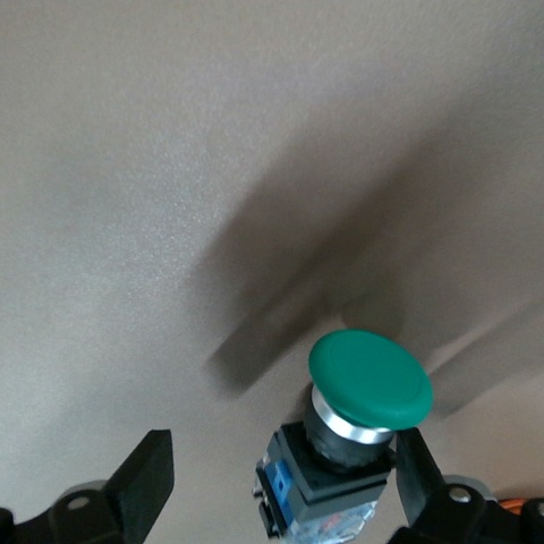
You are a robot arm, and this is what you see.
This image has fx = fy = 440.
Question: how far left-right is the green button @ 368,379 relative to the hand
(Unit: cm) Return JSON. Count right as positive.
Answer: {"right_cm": 2.6}

